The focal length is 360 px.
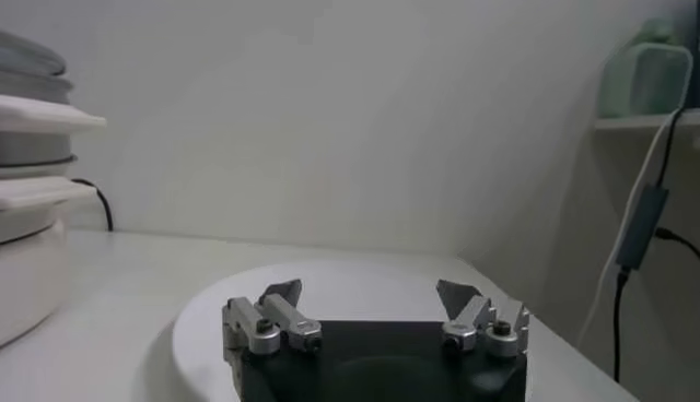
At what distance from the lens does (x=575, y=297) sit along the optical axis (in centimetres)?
73.2

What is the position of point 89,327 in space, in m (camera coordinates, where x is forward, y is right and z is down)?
(0.329, -0.245, 0.115)

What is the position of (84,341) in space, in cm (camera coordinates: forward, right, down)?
(30.8, -23.4, 12.0)

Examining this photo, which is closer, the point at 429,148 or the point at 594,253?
the point at 429,148

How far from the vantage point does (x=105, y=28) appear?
56.6cm

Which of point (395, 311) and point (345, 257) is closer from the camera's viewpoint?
point (395, 311)

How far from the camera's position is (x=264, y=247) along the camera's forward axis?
62.1 cm

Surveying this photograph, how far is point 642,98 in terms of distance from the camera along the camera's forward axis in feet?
2.003

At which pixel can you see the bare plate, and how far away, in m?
(329, 286), 0.454 m

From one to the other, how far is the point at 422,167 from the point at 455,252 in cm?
17.9

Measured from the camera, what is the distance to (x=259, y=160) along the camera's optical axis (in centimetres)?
62.0

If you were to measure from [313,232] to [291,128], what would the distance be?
18.8cm

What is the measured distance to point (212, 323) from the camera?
1.040 feet

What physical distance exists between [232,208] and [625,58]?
2.407ft

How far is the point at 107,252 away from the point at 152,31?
1.165 ft

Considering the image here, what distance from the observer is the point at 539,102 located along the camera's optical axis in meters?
0.647

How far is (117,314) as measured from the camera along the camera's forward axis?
357 mm
